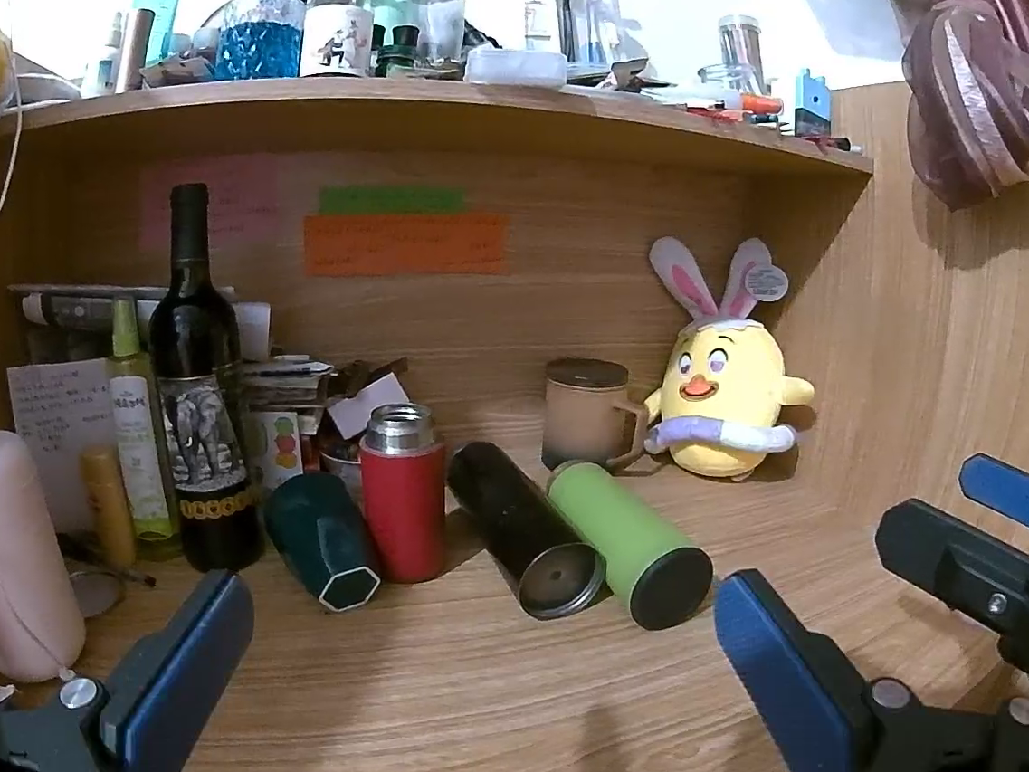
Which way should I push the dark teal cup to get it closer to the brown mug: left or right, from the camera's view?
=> right
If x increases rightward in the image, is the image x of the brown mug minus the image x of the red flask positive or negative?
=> positive
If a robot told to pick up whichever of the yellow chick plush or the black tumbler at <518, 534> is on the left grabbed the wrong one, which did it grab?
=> the yellow chick plush
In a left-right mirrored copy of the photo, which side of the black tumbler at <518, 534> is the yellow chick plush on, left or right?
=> left
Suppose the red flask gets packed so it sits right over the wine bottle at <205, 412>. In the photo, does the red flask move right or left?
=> left
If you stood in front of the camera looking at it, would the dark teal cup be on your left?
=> no
